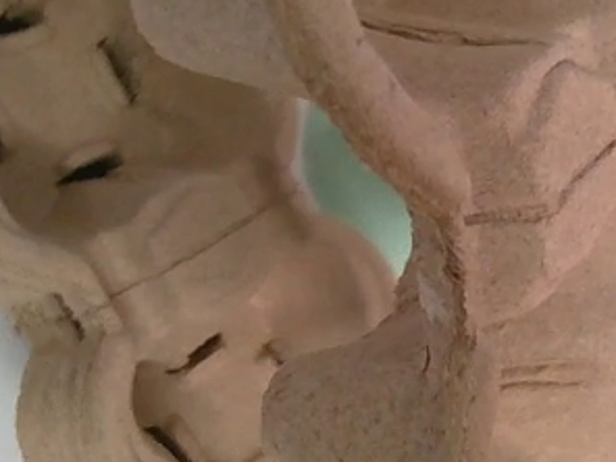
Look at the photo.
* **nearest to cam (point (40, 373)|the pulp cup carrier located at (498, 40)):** the pulp cup carrier located at (498, 40)
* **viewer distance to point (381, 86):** 3.2 in
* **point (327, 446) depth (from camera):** 5.0 in
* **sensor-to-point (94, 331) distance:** 8.2 in
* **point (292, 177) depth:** 9.4 in
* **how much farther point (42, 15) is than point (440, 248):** 6.1 in
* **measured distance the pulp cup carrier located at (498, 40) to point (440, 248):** 1.3 in
